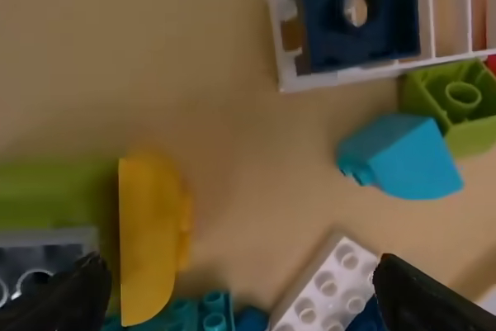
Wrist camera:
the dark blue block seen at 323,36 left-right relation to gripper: right
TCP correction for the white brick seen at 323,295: 3.9 centimeters to the right, then 5.3 centimeters down
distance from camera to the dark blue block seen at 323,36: 9.5 centimeters
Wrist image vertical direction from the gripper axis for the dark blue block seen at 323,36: up
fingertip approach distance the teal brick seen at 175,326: 1.9 centimeters
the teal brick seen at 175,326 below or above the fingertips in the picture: below
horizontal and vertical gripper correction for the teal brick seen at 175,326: 2.7 centimeters to the left, then 5.1 centimeters down
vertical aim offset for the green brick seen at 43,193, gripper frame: 0.7 centimeters up
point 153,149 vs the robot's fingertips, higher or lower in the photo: higher
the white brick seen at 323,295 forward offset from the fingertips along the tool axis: 3.6 centimeters
